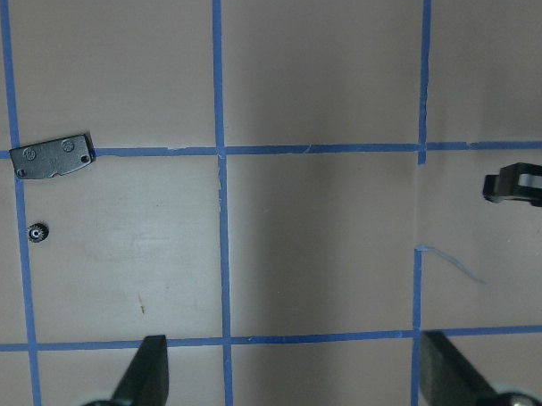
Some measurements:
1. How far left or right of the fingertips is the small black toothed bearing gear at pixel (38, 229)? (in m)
0.273 to the left
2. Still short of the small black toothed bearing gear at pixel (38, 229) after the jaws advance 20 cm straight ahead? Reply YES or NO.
YES.
